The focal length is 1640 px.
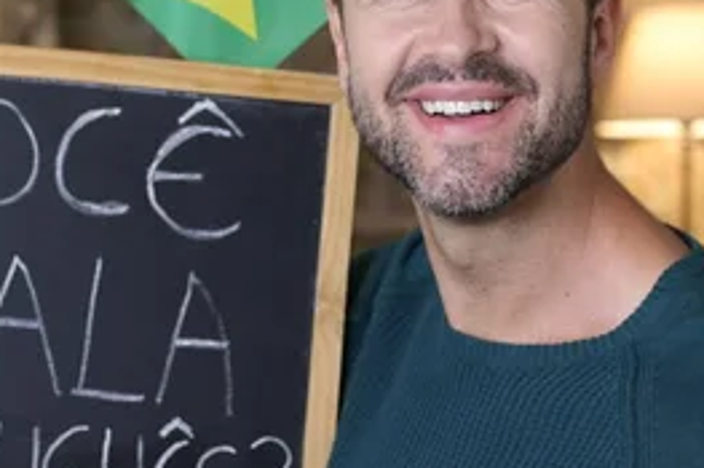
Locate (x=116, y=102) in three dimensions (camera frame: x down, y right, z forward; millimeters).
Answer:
(-104, -188, 1317)

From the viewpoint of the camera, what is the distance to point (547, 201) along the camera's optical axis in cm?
107

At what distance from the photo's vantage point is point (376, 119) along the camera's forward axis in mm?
1087

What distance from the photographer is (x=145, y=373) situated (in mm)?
1305

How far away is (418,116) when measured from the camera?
3.46ft

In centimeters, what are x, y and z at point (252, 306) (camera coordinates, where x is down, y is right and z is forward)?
(6, -8, 132)

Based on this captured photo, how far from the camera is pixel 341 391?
1316mm

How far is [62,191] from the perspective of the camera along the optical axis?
51.7 inches

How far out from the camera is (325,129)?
1.34 meters

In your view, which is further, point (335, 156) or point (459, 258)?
point (335, 156)

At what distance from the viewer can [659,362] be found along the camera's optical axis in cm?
99

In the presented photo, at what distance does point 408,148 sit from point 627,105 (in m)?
2.09

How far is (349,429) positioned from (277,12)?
0.36 meters

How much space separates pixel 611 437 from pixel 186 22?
0.57 meters

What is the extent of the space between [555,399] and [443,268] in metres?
0.15

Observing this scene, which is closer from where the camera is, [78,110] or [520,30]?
[520,30]

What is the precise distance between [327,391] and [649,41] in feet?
6.46

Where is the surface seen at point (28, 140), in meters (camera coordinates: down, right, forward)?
(-0.07, -0.26, 1.31)

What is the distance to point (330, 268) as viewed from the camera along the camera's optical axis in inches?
52.0

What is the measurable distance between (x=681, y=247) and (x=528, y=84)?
0.53 ft
